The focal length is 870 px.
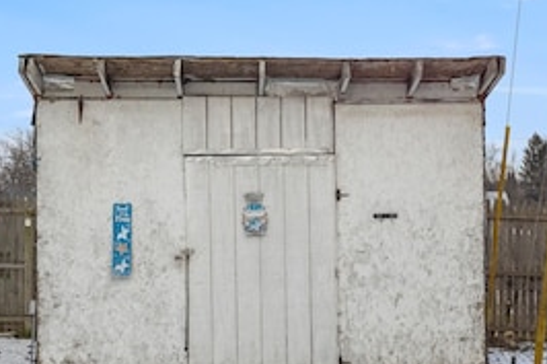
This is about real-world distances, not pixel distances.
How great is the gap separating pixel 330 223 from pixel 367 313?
871mm

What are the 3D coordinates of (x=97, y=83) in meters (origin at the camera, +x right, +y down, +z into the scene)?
(-1.56, -0.87, 7.67)

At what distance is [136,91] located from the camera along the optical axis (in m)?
7.77

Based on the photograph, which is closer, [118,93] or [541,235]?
[118,93]

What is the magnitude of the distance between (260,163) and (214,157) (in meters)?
0.41

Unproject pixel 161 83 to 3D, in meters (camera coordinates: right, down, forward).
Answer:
(-1.00, -0.88, 7.76)

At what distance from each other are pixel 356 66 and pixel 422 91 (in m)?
0.71

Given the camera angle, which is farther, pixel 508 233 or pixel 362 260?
pixel 508 233

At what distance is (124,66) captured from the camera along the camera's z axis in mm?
7440

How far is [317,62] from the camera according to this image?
757cm

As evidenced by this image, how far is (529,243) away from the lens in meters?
11.7

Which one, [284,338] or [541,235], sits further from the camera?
[541,235]

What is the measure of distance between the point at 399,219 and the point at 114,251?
2.57 metres

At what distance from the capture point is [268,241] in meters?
7.76

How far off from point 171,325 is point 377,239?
1987mm

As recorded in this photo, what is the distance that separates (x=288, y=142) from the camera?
25.7 feet

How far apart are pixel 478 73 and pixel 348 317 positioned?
2422 mm

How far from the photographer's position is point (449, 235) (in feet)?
25.6

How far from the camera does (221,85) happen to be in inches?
308

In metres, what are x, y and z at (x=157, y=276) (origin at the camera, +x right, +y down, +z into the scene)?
(-1.03, 0.84, 7.66)

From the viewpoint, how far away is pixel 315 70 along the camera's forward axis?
7.69 metres
